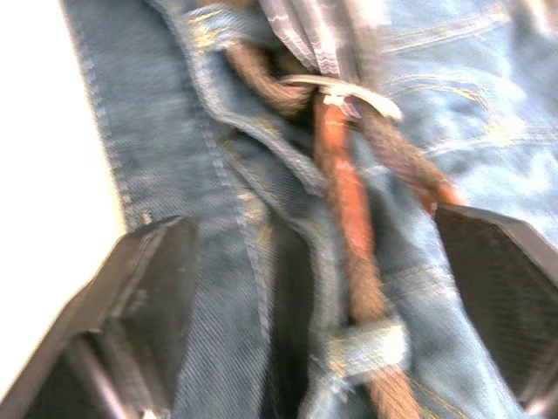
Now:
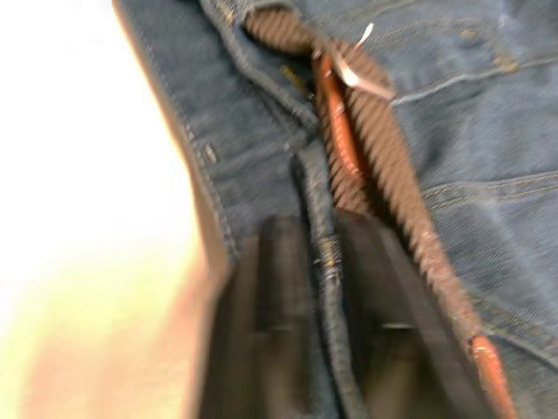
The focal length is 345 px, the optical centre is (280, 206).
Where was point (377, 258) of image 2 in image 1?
on the gripper
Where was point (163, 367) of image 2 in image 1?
out of view
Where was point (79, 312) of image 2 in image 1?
out of view
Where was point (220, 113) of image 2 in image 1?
[167, 170]
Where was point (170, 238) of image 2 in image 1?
hidden
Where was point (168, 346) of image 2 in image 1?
out of view
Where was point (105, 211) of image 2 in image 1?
out of view
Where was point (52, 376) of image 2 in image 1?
out of view
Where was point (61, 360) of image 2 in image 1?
out of view
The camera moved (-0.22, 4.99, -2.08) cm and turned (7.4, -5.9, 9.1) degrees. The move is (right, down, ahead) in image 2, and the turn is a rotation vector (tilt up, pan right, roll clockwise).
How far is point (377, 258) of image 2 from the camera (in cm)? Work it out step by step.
Same point in image 1: it moves with the camera, so can't triangulate
Estimated depth: about 6.9 cm
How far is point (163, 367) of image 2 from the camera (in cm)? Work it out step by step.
Same point in image 1: out of view, so can't triangulate
Estimated depth: about 11.9 cm
